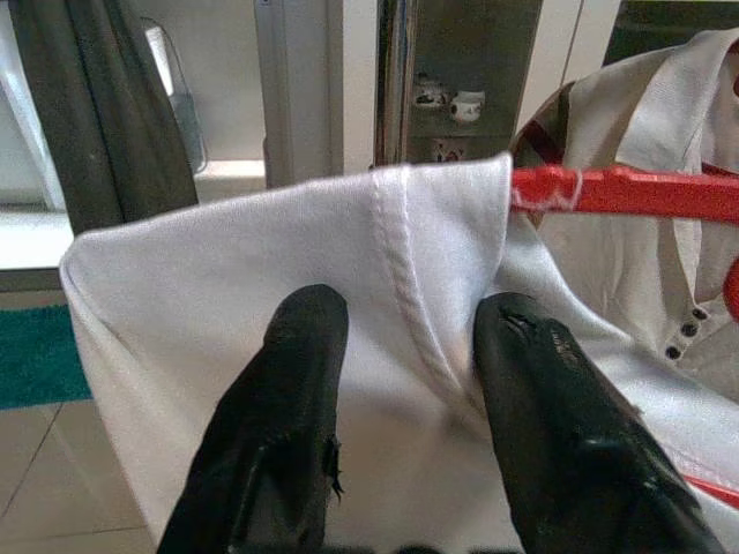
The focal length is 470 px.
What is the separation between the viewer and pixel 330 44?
0.88m

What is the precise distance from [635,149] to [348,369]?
32.6 centimetres

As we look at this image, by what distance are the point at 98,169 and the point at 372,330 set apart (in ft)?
3.41

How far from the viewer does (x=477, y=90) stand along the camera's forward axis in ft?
2.91

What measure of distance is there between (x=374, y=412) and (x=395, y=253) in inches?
1.60

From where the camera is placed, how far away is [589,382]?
0.217ft

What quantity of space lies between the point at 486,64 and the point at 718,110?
60.1cm

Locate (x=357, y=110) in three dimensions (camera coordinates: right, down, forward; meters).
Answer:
(-0.024, -0.280, 0.780)

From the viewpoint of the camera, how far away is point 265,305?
0.11 m

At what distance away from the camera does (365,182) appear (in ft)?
0.29

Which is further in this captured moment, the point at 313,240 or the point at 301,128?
the point at 301,128

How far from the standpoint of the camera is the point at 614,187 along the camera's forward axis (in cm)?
7.5

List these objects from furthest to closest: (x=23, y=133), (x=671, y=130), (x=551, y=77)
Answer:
(x=23, y=133), (x=551, y=77), (x=671, y=130)

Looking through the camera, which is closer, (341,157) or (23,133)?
(341,157)

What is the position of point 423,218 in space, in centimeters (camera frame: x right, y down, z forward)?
(0.9, -1.1, 8.7)

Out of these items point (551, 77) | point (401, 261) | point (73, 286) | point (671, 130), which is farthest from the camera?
point (551, 77)

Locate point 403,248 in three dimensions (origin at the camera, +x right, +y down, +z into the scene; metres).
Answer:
(0.006, -0.006, 0.087)

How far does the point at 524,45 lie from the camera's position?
77.7 cm

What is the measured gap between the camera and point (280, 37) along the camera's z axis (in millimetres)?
994

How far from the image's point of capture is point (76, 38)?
0.82m

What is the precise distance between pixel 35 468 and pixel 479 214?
110.5 cm

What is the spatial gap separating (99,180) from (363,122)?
0.57 metres
